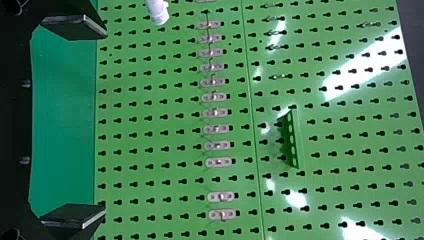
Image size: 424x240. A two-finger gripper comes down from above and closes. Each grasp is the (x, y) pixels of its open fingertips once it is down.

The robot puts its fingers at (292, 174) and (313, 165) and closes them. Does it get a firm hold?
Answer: No

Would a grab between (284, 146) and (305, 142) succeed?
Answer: Yes

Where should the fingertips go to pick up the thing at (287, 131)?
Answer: [[280, 130], [307, 139]]

